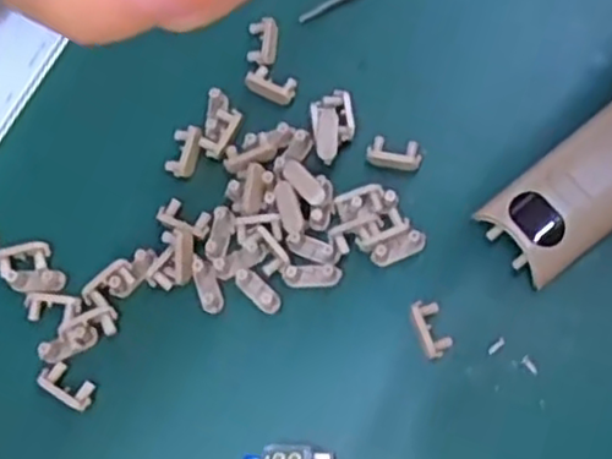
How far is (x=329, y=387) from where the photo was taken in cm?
27.3

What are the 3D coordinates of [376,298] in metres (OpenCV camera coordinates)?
(0.024, 0.023, 0.276)

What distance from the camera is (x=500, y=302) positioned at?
267 mm

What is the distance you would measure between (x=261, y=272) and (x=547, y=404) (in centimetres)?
10.5

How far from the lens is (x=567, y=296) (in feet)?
0.870

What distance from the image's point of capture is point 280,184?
28.5 cm

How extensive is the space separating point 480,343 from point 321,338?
0.053m

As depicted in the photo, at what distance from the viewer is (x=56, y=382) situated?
0.282 m

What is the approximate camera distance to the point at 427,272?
0.902ft

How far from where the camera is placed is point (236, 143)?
0.298 meters

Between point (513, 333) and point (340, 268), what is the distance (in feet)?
0.204

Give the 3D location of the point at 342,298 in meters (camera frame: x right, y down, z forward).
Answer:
(0.013, 0.023, 0.278)

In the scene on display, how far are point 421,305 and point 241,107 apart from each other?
0.099 meters

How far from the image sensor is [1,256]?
29.5 centimetres

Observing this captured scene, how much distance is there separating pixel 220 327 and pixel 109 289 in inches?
1.58

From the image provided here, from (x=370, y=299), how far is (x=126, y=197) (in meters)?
0.096

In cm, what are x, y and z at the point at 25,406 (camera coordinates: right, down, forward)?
(-9.2, 5.9, 28.0)

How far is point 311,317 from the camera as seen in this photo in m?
0.279
